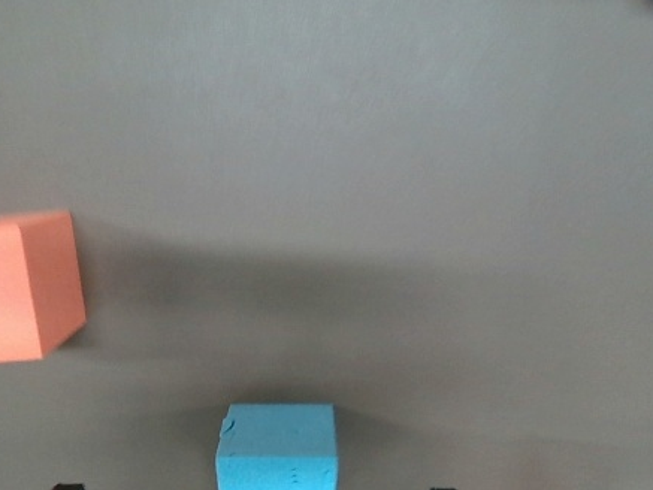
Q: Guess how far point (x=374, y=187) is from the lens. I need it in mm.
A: 311 mm from the camera.
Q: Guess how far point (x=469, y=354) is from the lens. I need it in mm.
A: 329 mm from the camera.
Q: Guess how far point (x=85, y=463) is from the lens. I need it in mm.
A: 328 mm from the camera.
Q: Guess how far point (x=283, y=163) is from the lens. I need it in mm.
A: 307 mm from the camera.
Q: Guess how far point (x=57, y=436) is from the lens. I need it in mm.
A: 324 mm from the camera.
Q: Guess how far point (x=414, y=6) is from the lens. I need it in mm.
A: 298 mm from the camera.
